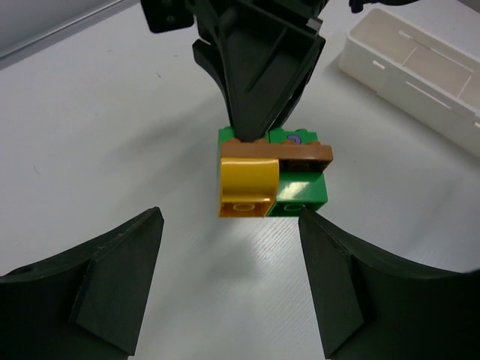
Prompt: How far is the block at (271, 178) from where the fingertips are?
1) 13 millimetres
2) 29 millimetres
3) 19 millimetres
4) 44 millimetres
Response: 2

